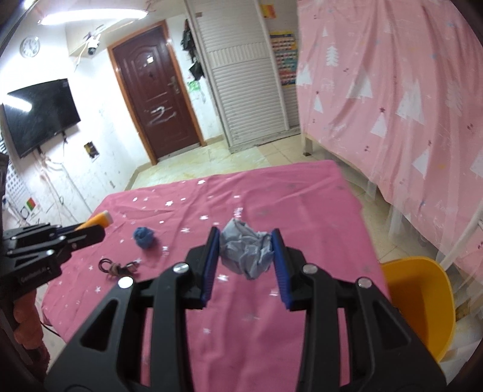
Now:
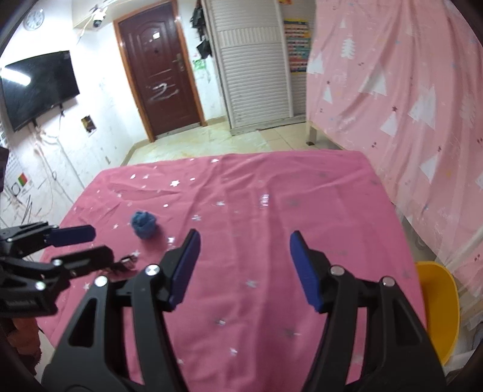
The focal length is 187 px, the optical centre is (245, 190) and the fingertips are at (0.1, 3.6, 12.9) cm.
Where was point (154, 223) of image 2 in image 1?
[151, 235]
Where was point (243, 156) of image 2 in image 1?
[225, 176]
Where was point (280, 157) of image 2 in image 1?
[256, 174]
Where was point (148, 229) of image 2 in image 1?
[147, 241]
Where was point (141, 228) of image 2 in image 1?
[141, 240]
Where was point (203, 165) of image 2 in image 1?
[192, 187]
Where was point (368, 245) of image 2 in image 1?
[328, 245]
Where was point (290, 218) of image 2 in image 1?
[260, 226]
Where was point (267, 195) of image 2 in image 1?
[241, 208]
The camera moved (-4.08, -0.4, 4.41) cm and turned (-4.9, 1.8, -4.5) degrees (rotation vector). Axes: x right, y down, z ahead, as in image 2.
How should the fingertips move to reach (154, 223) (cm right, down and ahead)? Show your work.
Same point in image 1: (151, 235)
Lens distortion: too large to triangulate
Depth by eye: about 19.3 cm
Right of the camera: about -10.4 cm
Down from the camera: about 3.7 cm
From the fingertips = (right, down, depth) - fingertips = (-10.4, 3.7, 19.3) - (0.1, 3.6, 12.9) = (-10.5, 0.1, 6.4) cm
Between the fingers? no
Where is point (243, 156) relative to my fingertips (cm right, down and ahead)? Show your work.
Same point in image 1: (225, 176)
Lens distortion: small
Without the rotation = (225, 176) rotated by (4.9, -1.8, 4.5) degrees = (221, 158)
Disparity in x = 221 - 243 = -22 px
Pixels from centre = 221 - 245 = -24 px
Depth = (focal length * move right - pixels from centre * move ahead) / disparity = (187 * (-4.08) - (-24) * 4.41) / (-22) = (-762.96 - (-105.84)) / (-22) = -657.12 / (-22) = 29.9 cm
Right of the camera = (x - centre x) * depth / focal length = (243 - 245) * 29.9 / 187 = -0.3 cm
Down from the camera = (y - centre y) * depth / focal length = (156 - 190) * 29.9 / 187 = -5.4 cm
From the fingertips = (right, down, depth) - fingertips = (-0.3, -5.4, 29.9) - (0.1, 3.6, 12.9) = (-0.4, -9.0, 17.0) cm
Between the fingers? no
